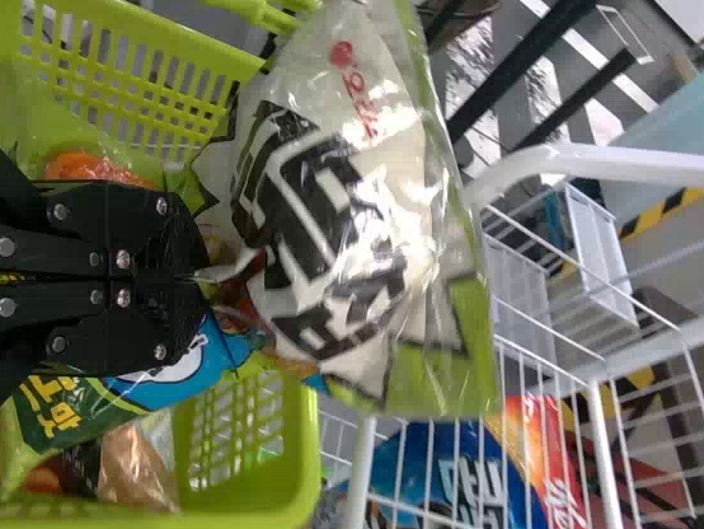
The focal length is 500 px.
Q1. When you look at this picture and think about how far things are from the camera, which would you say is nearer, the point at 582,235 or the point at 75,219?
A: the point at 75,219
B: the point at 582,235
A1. A: the point at 75,219

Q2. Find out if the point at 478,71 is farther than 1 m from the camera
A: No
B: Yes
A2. B: Yes

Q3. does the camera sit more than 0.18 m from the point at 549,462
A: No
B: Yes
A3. B: Yes

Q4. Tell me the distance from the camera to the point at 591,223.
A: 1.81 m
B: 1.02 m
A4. A: 1.81 m

